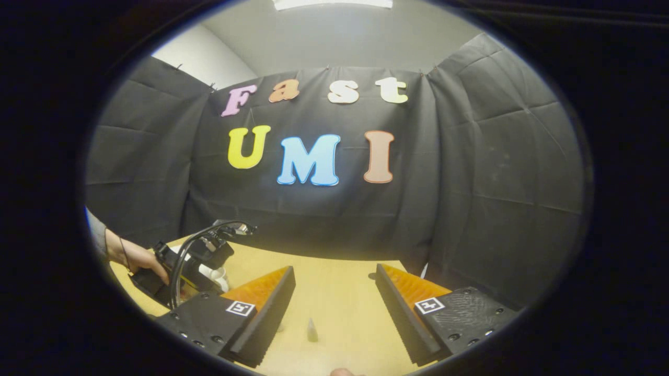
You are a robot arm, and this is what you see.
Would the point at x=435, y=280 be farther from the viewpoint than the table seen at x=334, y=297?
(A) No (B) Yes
B
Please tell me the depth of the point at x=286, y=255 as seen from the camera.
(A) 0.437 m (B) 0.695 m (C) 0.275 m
B
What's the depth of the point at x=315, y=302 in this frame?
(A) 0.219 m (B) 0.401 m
B
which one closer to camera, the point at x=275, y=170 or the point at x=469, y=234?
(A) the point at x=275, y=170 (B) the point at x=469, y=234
B
